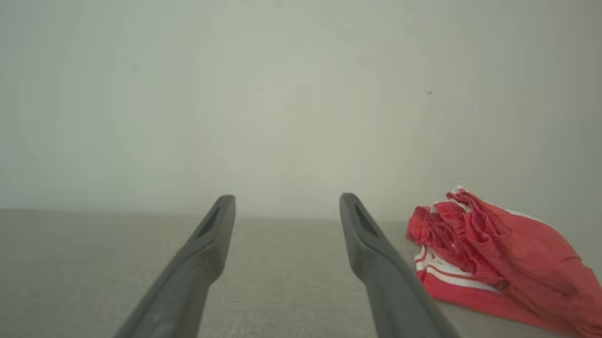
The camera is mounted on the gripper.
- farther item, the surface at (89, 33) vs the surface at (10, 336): the surface at (89, 33)
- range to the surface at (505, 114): 525 mm
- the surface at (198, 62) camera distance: 525 mm
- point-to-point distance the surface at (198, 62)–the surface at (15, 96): 421 mm
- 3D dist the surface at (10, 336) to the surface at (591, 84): 913 mm
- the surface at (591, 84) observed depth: 498 mm
